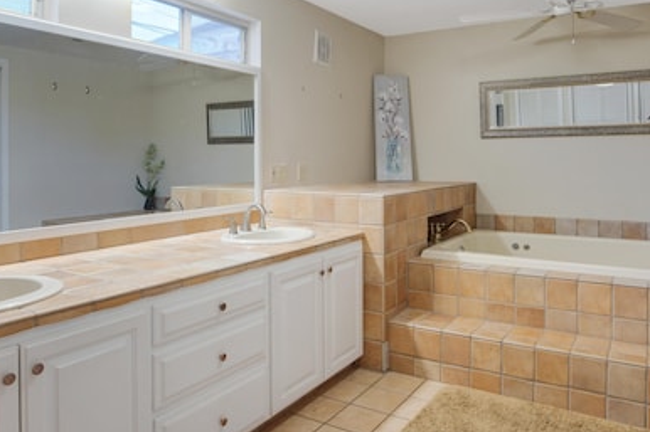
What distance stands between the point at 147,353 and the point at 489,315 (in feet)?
6.20

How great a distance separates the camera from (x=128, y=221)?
2461 millimetres

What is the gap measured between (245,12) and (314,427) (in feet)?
7.49

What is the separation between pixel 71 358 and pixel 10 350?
173 mm

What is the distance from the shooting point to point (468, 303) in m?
2.94

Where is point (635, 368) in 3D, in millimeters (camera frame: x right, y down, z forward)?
(1411, 687, 2289)

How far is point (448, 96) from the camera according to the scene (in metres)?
4.17

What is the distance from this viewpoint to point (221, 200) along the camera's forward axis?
9.68 ft

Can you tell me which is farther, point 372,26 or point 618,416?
point 372,26

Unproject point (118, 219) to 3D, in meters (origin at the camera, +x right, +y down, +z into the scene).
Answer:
(-0.95, 0.00, 2.42)

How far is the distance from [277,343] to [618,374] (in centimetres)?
157

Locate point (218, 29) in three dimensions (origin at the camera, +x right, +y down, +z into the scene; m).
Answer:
(-0.62, -1.10, 2.89)

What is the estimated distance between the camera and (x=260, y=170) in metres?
3.13

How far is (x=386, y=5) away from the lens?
3510 mm

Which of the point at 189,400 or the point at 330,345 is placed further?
the point at 330,345

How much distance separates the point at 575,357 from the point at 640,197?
170 centimetres

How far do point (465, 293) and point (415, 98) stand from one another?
2035mm

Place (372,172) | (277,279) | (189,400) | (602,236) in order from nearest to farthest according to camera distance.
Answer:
1. (189,400)
2. (277,279)
3. (602,236)
4. (372,172)

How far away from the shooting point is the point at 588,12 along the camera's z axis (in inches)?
116

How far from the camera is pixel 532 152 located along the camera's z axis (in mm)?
3846

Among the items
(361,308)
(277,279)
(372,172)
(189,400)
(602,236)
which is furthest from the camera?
(372,172)

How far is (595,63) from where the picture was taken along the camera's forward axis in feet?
11.6

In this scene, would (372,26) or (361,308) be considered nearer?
(361,308)
